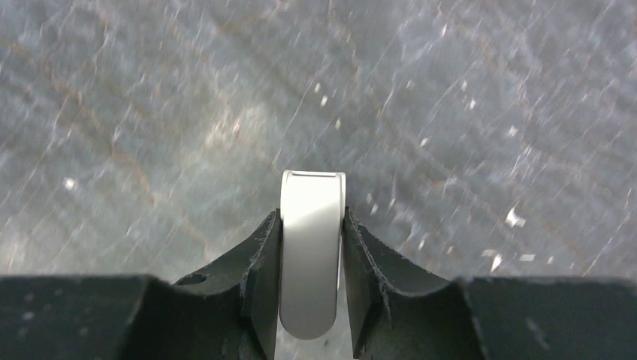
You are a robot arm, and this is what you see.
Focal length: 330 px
depth from camera for the point at (362, 147)
Use millimetres. About 166 mm.
Tell me the distance from the viewpoint to the point at (565, 240). Use millimetres. Roughly 174 mm from the viewpoint.
What's the camera's distance to the point at (482, 199)? Use millimetres. 170 mm.
At what distance from the camera does the point at (25, 201) appear? Use millimetres. It's 157 mm away.
